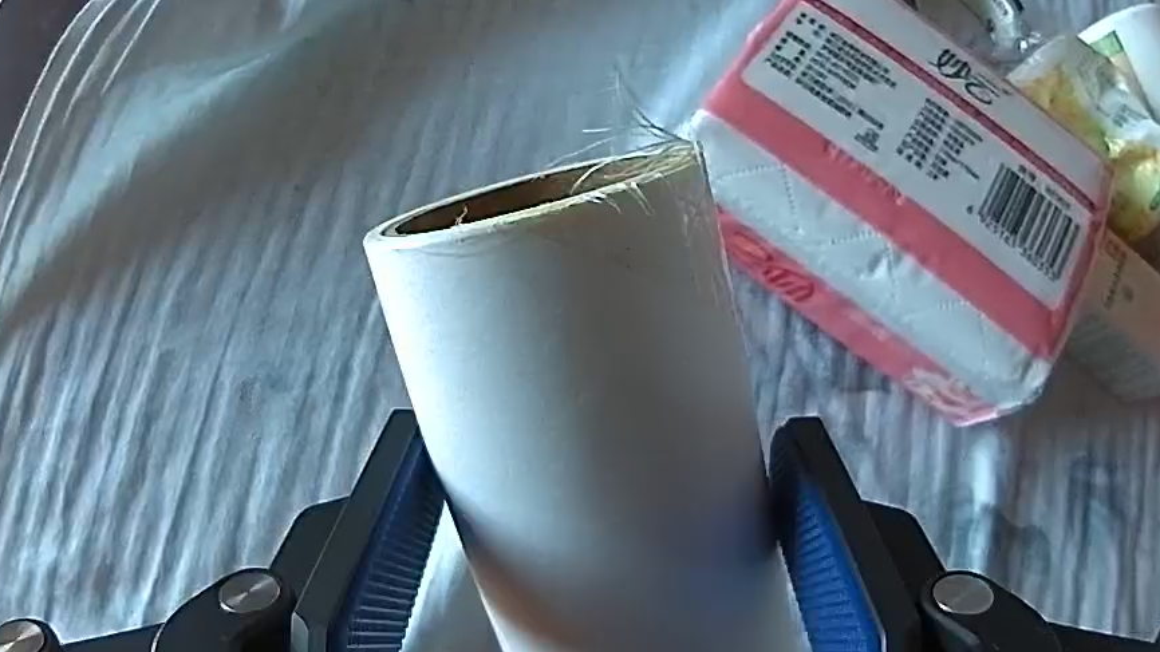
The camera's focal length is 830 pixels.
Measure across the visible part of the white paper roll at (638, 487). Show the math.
Actual size ≈ 4.2 cm
Opposite edges: (461, 538), (760, 453)
Size in pixels = √((760 - 461)² + (538 - 453)²) = 311 px
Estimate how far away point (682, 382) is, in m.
0.097
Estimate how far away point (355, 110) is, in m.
0.248
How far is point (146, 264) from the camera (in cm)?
22.0
